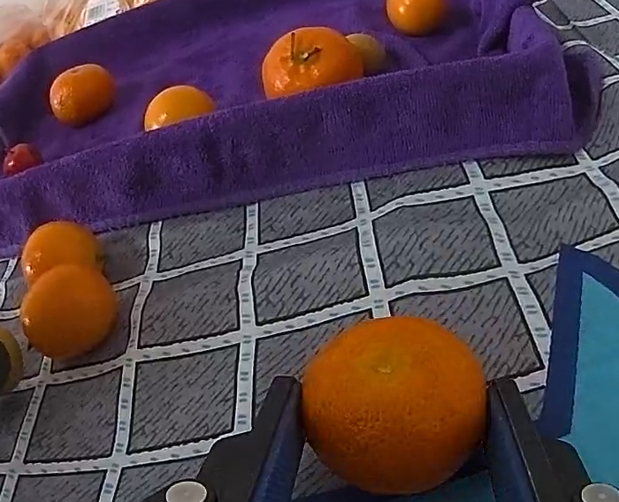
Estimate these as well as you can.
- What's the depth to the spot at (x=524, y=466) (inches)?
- 3.2 inches
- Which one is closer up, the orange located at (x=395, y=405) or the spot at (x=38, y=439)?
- The orange located at (x=395, y=405)
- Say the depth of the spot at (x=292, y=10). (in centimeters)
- 33.9 centimeters
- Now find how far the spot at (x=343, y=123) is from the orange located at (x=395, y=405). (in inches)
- 4.6 inches
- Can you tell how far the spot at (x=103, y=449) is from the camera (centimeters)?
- 14.9 centimeters
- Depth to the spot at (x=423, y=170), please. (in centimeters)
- 19.3 centimeters
